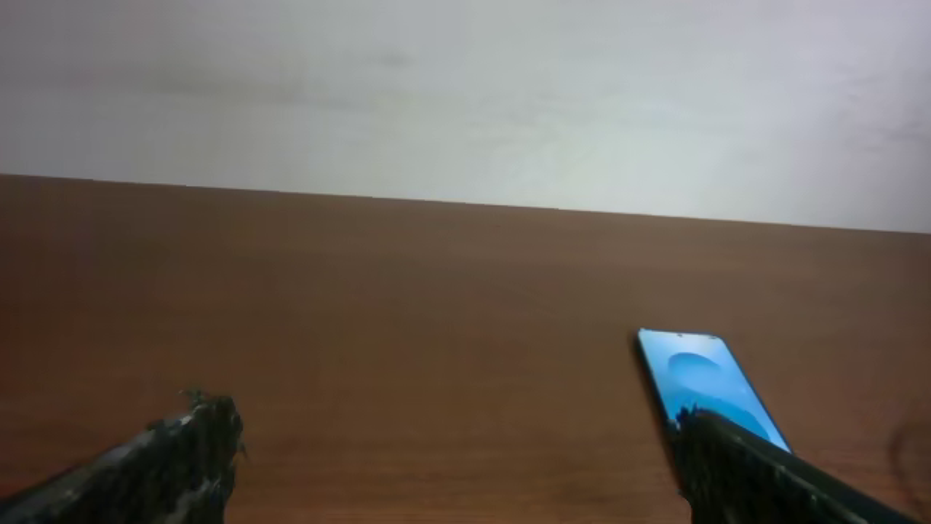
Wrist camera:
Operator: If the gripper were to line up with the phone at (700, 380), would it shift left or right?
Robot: right
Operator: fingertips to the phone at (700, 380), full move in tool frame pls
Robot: 0.177 meters right, 0.164 meters down, 0.210 meters forward
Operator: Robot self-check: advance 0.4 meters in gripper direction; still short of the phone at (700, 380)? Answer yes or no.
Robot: no
